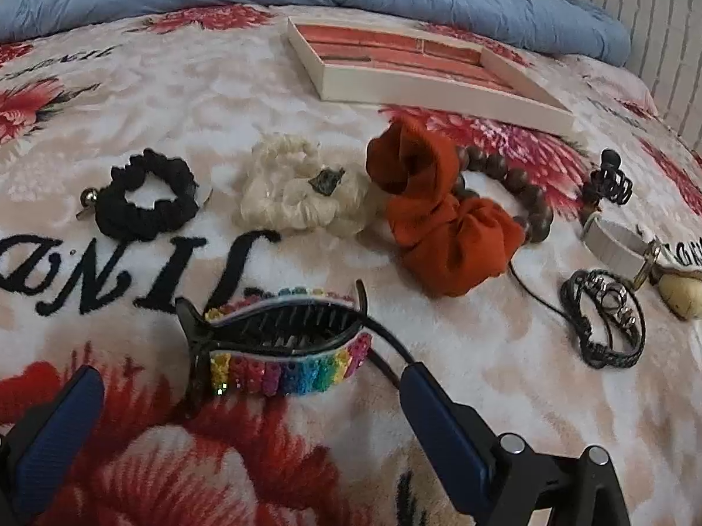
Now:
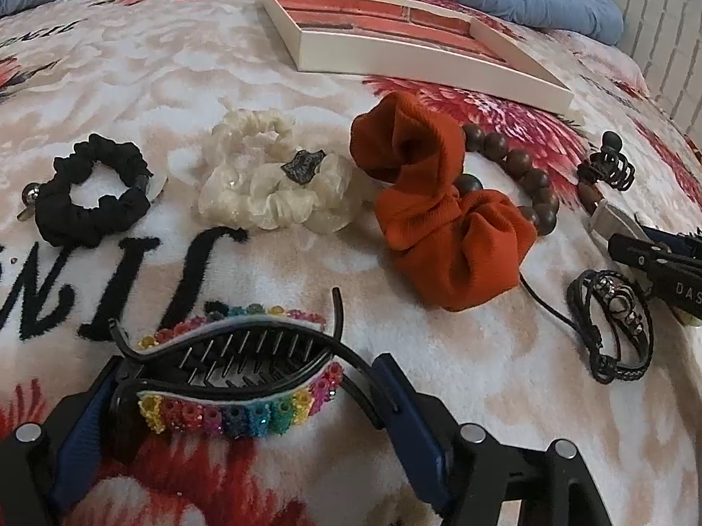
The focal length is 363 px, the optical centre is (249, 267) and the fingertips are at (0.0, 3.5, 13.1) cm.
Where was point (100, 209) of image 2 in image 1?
[157, 210]
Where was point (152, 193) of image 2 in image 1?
[200, 199]
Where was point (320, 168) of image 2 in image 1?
[341, 181]
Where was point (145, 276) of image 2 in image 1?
[194, 267]
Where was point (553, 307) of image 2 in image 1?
[545, 300]
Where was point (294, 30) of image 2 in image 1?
[317, 63]
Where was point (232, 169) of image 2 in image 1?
[268, 181]
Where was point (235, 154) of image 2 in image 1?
[270, 169]
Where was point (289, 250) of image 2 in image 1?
[314, 249]
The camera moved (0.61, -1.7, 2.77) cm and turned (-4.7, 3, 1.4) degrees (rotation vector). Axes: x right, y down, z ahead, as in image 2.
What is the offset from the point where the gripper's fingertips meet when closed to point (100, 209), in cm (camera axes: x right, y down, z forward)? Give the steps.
Same point in image 1: (157, 210)
Lens distortion: too large to triangulate
Depth ≈ 14.2 cm
Right of the camera ≈ -6.3 cm
Down from the camera ≈ -2.4 cm
From the fingertips = (right, down, depth) − fingertips = (-6.3, -2.4, 14.2) − (0.0, 3.5, 13.1) = (-6.3, -5.9, 1.1) cm
Between the fingers? no
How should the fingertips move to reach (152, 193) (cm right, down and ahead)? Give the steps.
Same point in image 1: (200, 199)
Lens distortion: too large to triangulate
Depth ≈ 16.3 cm
Right of the camera ≈ -4.6 cm
Down from the camera ≈ -3.5 cm
From the fingertips = (right, down, depth) − fingertips = (-4.6, -3.5, 16.3) − (0.0, 3.5, 13.1) = (-4.6, -7.0, 3.2) cm
Between the fingers? no
